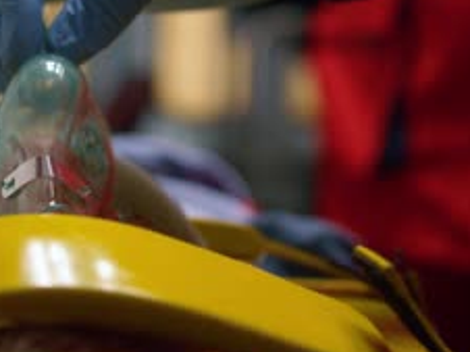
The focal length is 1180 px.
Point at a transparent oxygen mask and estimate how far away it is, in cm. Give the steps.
Position in the image: (46, 146)
Edge pixels: (44, 211), (50, 55)
Apparent size = sqrt((50 - 44)^2 + (211 - 55)^2) = 156 px
Physical size: about 6.5 cm
Distance = focal length * physical size / apparent size = 1180 * 6.5 / 156 = 49.2 cm
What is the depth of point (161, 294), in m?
0.358
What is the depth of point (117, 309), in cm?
35.3
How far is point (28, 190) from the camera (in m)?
0.467
